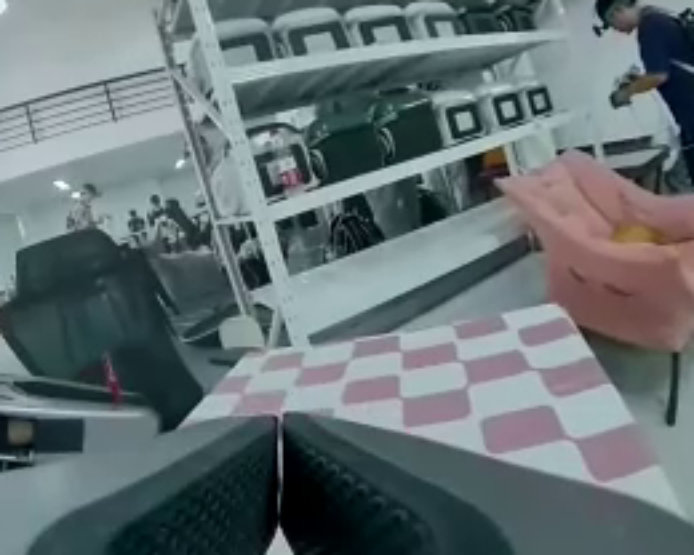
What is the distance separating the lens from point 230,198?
125.2cm

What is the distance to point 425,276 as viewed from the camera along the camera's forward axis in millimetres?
1468

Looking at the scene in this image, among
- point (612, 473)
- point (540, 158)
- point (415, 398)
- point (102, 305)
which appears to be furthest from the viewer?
point (540, 158)

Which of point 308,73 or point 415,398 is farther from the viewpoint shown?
point 308,73

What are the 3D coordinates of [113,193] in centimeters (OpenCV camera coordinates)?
(-422.0, -146.1, 639.8)

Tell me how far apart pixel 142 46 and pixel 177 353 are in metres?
7.070

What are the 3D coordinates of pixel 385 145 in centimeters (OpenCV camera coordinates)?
(15.5, -49.6, 147.7)

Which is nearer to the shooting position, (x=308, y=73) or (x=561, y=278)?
(x=308, y=73)

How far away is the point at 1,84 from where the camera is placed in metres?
4.797

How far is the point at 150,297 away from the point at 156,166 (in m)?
6.405

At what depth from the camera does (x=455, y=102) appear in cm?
165.5

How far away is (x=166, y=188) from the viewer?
6.816 meters

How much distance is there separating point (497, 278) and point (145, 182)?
639.1 centimetres

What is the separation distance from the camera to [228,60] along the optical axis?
3.807 ft

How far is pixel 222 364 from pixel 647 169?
239.2 centimetres

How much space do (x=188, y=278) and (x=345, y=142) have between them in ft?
7.900

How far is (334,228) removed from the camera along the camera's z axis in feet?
10.132

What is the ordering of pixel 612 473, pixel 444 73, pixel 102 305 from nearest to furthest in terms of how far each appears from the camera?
pixel 612 473 → pixel 102 305 → pixel 444 73

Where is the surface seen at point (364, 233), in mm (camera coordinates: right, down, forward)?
(136, -334, 3078)

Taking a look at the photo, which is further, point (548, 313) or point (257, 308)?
point (257, 308)

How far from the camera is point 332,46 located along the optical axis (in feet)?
4.371

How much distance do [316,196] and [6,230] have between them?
7.562 metres

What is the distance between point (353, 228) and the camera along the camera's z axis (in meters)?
3.046
